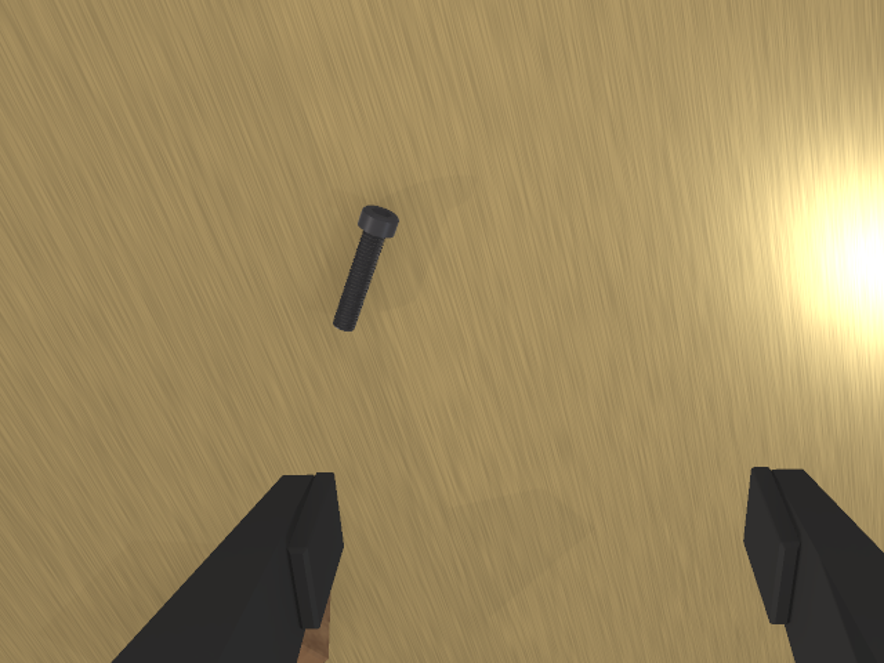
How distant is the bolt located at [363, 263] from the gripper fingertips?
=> 266 millimeters
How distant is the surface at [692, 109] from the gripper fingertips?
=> 291 millimeters
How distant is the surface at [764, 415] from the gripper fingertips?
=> 359 millimeters
